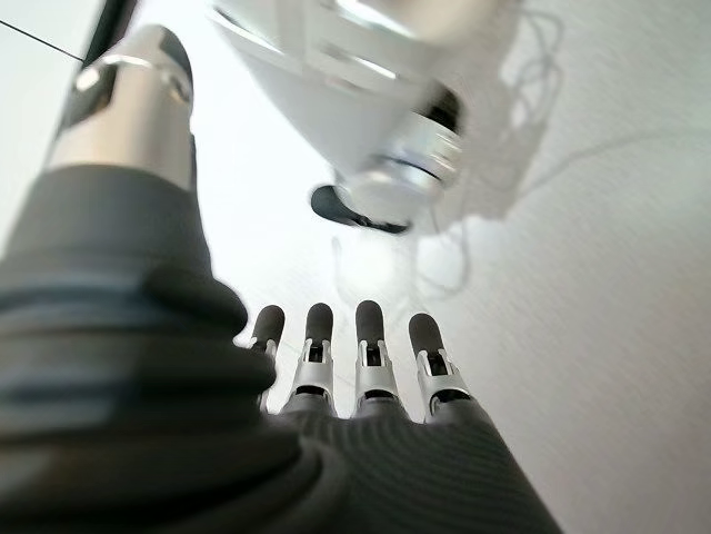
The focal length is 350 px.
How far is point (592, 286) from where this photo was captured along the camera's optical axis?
58.1 centimetres

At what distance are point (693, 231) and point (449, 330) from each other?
398 mm

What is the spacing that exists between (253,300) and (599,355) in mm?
599

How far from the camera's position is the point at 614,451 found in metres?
0.60

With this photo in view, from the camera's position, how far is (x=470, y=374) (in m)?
0.61

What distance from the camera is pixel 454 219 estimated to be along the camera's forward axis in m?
0.60

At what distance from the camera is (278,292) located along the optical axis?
0.67 metres

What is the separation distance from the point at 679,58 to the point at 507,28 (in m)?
0.26

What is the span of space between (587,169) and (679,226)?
0.539 ft

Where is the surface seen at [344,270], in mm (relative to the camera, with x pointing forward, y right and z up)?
(644, 23, -45)

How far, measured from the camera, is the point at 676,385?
0.58 m

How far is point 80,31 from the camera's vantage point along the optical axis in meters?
0.58

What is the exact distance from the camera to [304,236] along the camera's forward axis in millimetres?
649

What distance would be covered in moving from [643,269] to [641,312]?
68 mm

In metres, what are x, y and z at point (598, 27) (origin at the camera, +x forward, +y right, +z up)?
(0.550, 0.405, 0.335)

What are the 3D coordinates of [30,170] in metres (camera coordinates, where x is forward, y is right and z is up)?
(0.637, -0.536, 0.135)

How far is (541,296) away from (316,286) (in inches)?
15.07

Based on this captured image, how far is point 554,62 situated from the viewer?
556 millimetres
